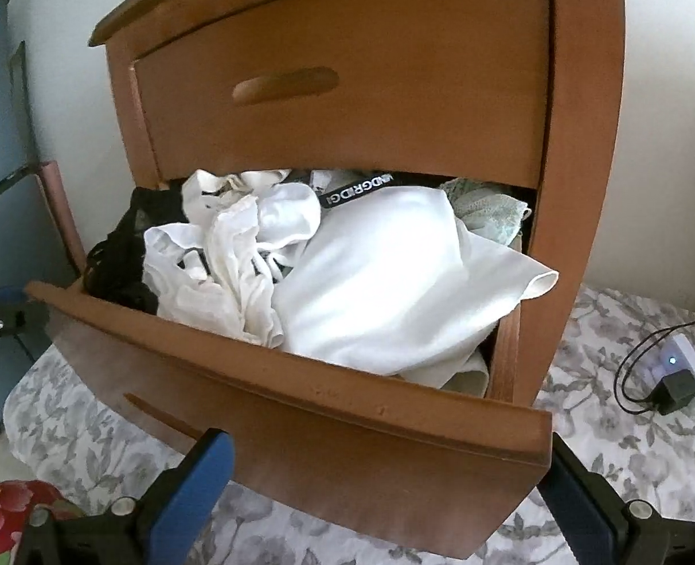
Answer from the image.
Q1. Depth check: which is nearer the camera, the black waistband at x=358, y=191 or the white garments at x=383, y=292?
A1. the white garments

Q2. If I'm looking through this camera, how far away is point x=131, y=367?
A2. 15.2 cm

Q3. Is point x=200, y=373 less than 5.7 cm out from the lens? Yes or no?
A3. no

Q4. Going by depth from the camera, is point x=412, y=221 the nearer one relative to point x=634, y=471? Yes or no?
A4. yes

